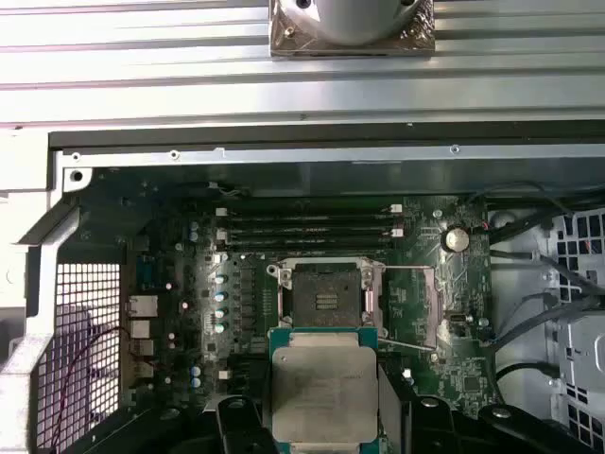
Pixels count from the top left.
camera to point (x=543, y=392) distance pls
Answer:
Approx. 12.9in
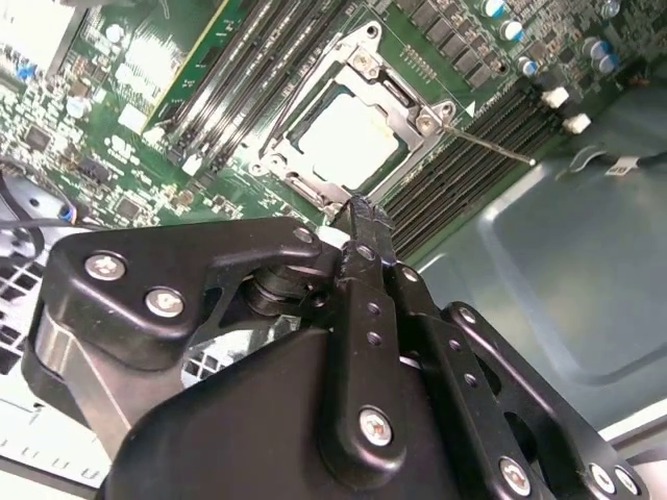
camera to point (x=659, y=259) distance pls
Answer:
Approx. 6.2in
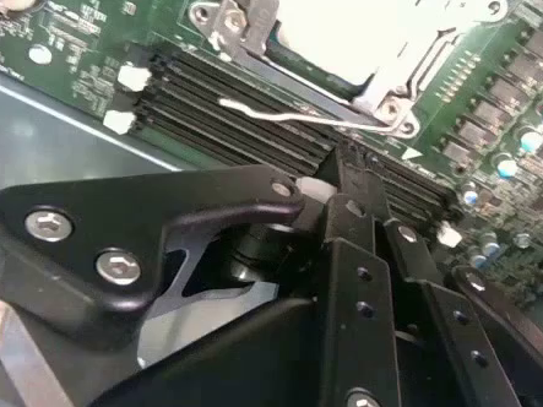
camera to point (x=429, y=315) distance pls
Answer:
Approx. 3.5in
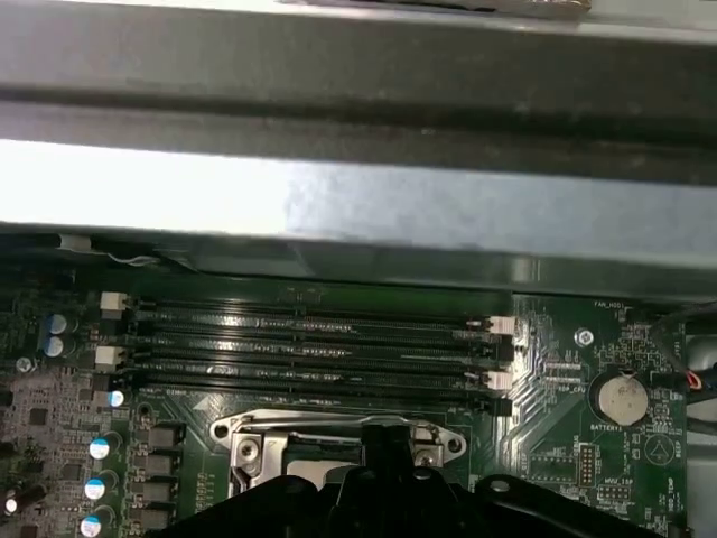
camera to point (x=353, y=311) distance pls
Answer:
Approx. 7.2in
